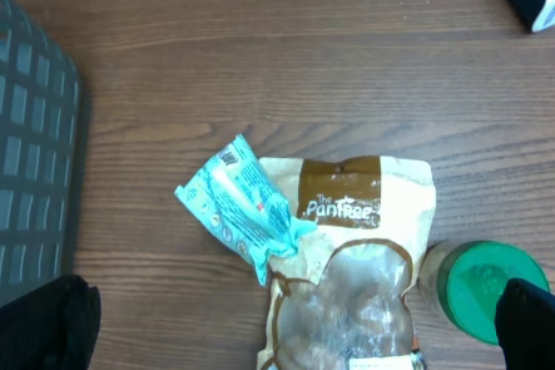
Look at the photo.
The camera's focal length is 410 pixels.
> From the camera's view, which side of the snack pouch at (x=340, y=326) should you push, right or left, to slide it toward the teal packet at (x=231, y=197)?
Right.
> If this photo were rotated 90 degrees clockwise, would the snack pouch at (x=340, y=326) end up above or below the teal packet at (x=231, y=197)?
Below.
